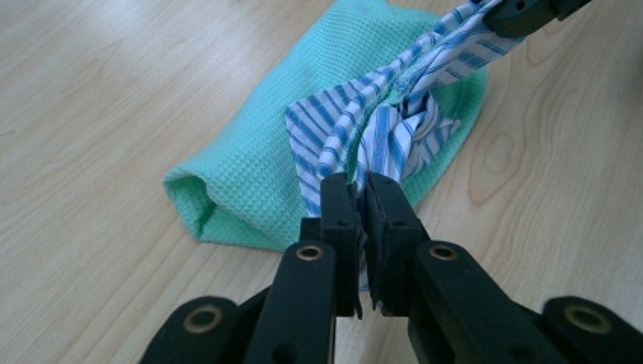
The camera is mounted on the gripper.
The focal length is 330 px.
<question>Pixel (161, 155) vs the blue-striped cloth located at (379, 129), which is nearer the lens?</question>
<answer>the blue-striped cloth located at (379, 129)</answer>
<question>Pixel (87, 41) vs pixel (464, 235), which is nearer the lens?</question>
<answer>pixel (464, 235)</answer>
<question>Pixel (413, 290) vs pixel (382, 152), which is nearer the lens?</question>
<answer>pixel (413, 290)</answer>
<question>Pixel (504, 234) vs pixel (452, 252), which is nearer the lens?</question>
<answer>pixel (452, 252)</answer>
